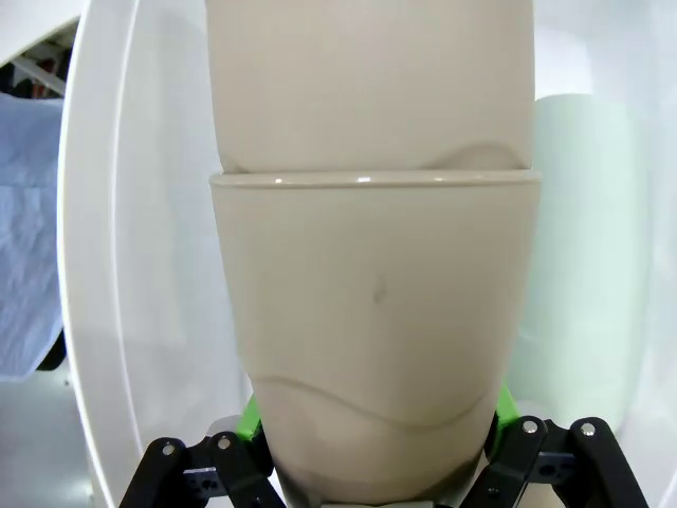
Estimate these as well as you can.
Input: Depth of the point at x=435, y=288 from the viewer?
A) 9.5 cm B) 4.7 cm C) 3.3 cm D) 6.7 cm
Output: D
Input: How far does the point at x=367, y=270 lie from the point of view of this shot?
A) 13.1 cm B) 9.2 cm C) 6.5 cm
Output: C
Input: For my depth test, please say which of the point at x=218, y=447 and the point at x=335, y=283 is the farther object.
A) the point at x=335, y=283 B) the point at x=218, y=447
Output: B
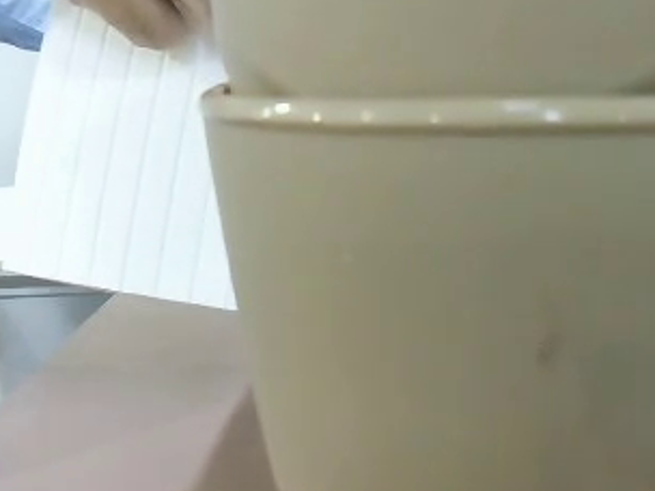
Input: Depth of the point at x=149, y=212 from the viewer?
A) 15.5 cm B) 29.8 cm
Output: B
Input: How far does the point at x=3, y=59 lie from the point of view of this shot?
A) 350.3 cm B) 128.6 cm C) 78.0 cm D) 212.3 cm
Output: D
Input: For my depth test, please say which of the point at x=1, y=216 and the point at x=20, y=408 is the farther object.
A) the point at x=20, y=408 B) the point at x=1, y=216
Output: B
